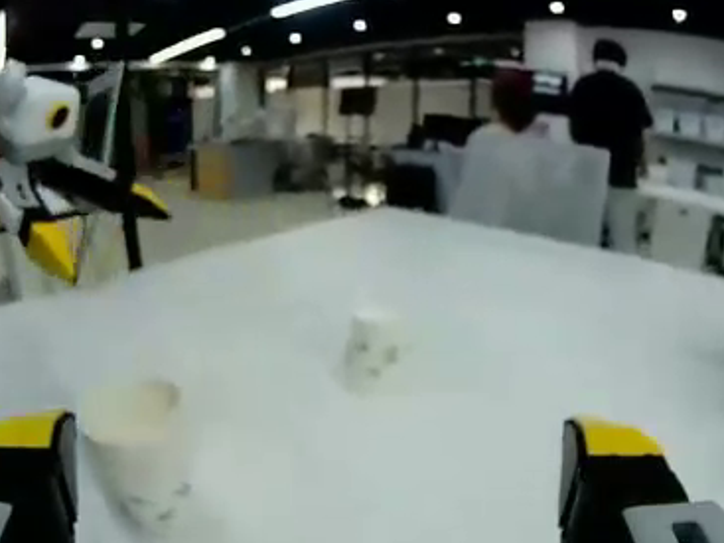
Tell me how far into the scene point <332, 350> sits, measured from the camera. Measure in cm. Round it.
about 51 centimetres
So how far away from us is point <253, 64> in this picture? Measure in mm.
about 5038 millimetres
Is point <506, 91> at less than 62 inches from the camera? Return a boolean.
false
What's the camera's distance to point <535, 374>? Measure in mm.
about 459 millimetres
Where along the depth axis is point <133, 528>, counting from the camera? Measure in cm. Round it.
about 23 centimetres
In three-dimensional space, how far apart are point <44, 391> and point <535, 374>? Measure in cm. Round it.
about 56 centimetres
